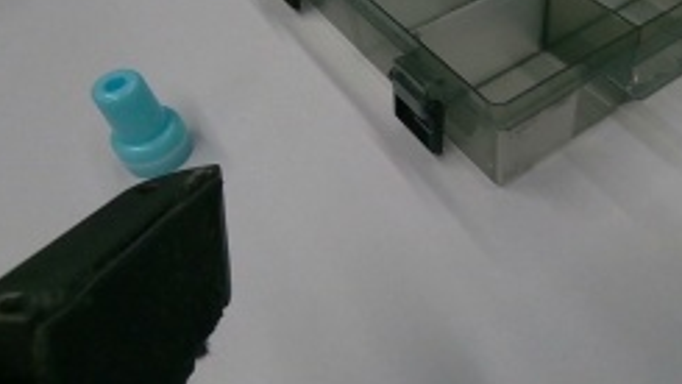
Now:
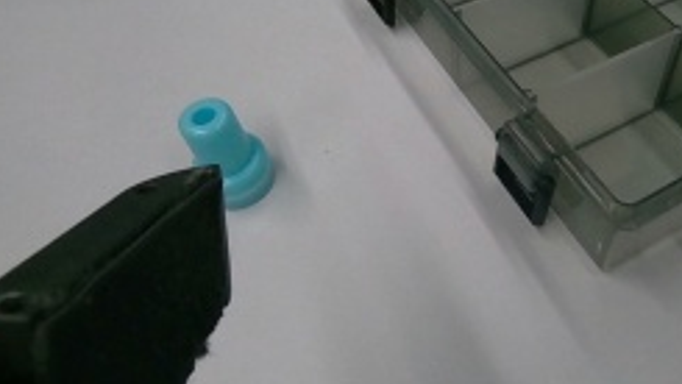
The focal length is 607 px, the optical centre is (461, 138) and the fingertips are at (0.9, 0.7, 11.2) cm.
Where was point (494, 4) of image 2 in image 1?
out of view
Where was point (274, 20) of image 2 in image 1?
[187, 17]
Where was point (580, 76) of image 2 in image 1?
[456, 14]
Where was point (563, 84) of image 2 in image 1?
[443, 24]
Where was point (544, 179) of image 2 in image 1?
[432, 103]
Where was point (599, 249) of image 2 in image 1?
[491, 165]
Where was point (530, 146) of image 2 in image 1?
[418, 76]
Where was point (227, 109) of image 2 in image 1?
[138, 78]
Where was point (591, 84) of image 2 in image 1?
[471, 22]
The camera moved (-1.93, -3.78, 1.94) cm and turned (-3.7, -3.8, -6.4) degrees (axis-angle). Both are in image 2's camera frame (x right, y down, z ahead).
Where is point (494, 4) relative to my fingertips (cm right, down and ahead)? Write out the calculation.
In image 1: out of view, so can't triangulate
Depth by eye ≈ 22.4 cm
Right of the camera = (x - centre x) * depth / focal length = (494 - 461) * 22.4 / 607 = 1.2 cm
Down from the camera = (y - centre y) * depth / focal length = (4 - 138) * 22.4 / 607 = -4.9 cm
Offset = (right, down, depth) - fingertips = (1.2, -4.9, 22.4) - (0.9, 0.7, 11.2) = (0.3, -5.6, 11.2) cm
Is that point where the fingertips would close? no
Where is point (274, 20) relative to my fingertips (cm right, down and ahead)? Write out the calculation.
In image 1: (187, 17)
Lens distortion: small
Without the rotation = (187, 17) rotated by (3.7, 3.8, 6.4) degrees = (247, -48)
Parallax in y = -48 - 20 = -68 px
Pixels from centre = -48 - 138 = -186 px
Depth = (focal length * move down - pixels from centre * move ahead) / parallax = (607 * (-3.78) - (-186) * 1.94) / (-68) = (-2294.46 - (-360.84)) / (-68) = -1933.62 / (-68) = 28.4 cm
Right of the camera = (x - centre x) * depth / focal length = (274 - 461) * 28.4 / 607 = -8.7 cm
Down from the camera = (y - centre y) * depth / focal length = (20 - 138) * 28.4 / 607 = -5.5 cm
Offset = (right, down, depth) - fingertips = (-8.7, -5.5, 28.4) - (0.9, 0.7, 11.2) = (-9.6, -6.2, 17.2) cm
Is that point where the fingertips would close? no
